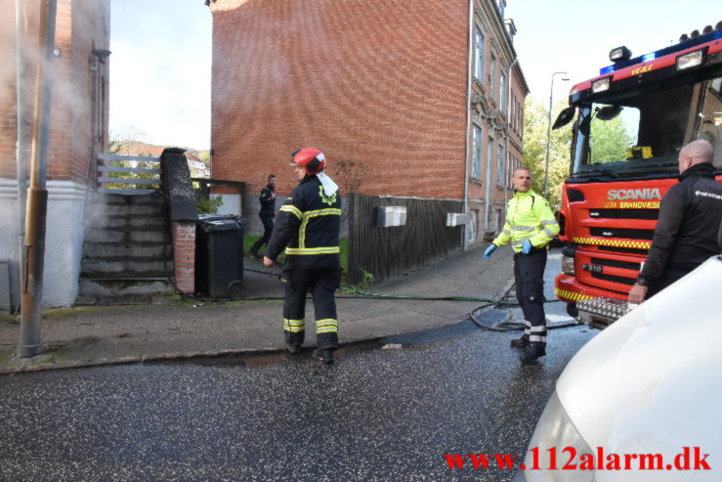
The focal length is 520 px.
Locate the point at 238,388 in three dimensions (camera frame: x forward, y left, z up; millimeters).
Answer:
(3883, 907, -1096)

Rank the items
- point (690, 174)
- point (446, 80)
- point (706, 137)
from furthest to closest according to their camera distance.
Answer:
point (446, 80) > point (706, 137) > point (690, 174)

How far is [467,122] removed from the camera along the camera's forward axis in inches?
608

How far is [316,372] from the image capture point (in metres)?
4.34

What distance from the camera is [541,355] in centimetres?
475

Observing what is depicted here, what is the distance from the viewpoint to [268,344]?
5.03m

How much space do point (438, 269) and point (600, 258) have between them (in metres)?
6.76

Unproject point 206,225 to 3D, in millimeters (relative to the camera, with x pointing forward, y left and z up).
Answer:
(7164, 2116, 214)

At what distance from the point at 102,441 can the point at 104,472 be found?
1.28 ft

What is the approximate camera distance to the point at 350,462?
2785mm

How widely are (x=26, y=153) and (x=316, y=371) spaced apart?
439 cm

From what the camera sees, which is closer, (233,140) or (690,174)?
(690,174)

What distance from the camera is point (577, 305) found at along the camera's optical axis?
14.5 ft

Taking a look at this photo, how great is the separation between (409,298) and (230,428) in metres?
4.76

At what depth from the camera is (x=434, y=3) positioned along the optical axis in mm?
15430

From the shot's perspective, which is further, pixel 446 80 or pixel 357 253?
pixel 446 80

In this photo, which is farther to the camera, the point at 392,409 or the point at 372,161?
the point at 372,161

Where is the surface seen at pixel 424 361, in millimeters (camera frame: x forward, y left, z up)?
(4711, -572, -1083)

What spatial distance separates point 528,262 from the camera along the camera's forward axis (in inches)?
191

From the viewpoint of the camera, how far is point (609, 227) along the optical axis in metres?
4.66

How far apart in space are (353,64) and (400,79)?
63.0 inches

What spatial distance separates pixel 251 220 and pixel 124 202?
864 centimetres

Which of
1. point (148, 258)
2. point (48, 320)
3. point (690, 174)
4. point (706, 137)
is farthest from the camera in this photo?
point (148, 258)
